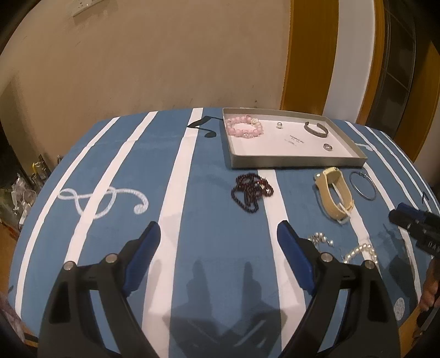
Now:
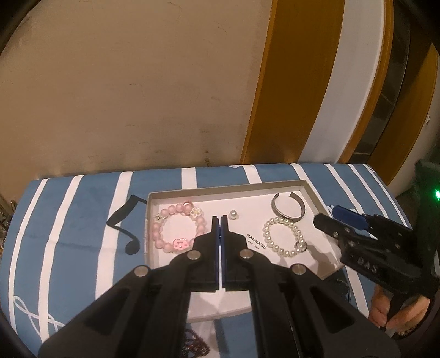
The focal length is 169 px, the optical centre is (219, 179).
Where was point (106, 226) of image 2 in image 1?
[187, 128]
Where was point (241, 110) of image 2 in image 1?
[278, 72]
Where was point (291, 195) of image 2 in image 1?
[318, 124]
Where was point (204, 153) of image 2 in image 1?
[253, 102]
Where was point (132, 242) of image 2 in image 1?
[210, 132]
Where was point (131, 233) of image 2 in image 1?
[208, 129]
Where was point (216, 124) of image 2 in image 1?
[262, 81]
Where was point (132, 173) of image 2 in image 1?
[202, 107]
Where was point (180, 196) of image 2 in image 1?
[243, 113]
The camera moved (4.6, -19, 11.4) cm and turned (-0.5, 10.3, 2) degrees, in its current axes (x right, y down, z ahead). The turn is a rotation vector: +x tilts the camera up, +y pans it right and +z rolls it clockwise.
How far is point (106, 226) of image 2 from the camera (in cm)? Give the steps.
In image 1: (187, 128)
Lens distortion: too large to triangulate
Estimated depth: about 22.3 cm
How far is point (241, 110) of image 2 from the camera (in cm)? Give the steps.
In image 1: (278, 72)
Lens distortion: too large to triangulate
Estimated depth: about 31.7 cm
